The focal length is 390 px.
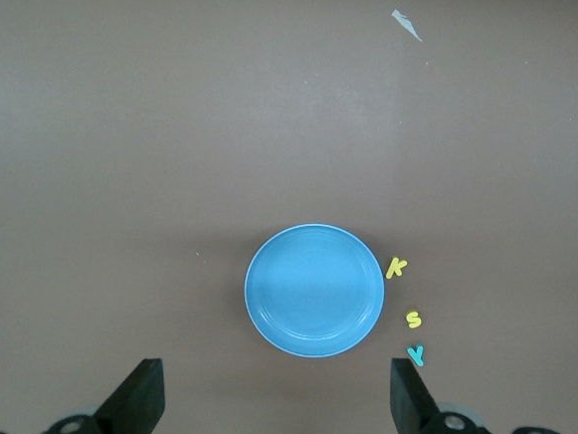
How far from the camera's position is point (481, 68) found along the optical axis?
518 mm

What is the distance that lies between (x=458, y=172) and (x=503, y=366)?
1.008 ft

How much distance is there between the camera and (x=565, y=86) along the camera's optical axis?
0.515 meters

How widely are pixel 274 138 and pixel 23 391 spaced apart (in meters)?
0.563

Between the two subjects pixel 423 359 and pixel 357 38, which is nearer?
pixel 357 38

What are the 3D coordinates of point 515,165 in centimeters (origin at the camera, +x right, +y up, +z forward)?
(32.1, 7.3, 53.2)

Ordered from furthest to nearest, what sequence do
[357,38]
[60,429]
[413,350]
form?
1. [413,350]
2. [357,38]
3. [60,429]

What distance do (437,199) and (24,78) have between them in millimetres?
610

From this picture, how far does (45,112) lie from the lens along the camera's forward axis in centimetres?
56.0

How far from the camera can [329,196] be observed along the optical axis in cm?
55.3

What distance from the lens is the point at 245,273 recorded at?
575 mm

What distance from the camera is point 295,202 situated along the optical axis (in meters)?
0.557

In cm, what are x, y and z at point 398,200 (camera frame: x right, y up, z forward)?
(15.7, 2.3, 54.8)

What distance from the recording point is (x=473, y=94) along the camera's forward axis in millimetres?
523

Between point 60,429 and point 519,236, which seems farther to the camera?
point 519,236

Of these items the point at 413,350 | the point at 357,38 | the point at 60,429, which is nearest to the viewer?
the point at 60,429

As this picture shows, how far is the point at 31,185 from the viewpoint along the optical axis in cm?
57.5

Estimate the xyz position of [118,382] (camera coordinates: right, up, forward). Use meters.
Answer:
(-0.268, -0.261, 0.609)

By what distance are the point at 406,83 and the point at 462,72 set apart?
0.077 meters

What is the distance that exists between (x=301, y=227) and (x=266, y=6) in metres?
0.304

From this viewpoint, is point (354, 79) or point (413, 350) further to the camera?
point (413, 350)

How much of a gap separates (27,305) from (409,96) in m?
0.649

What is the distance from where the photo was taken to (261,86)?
538 millimetres
